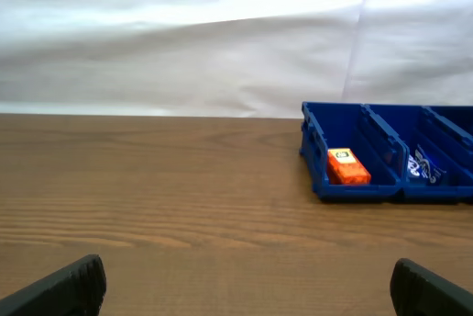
How far ahead of the fingertips is the tray seen at <323, 184>, measured along the gripper's pointing direction? Report lengths in metres. Answer in JSON.
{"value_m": 0.250}
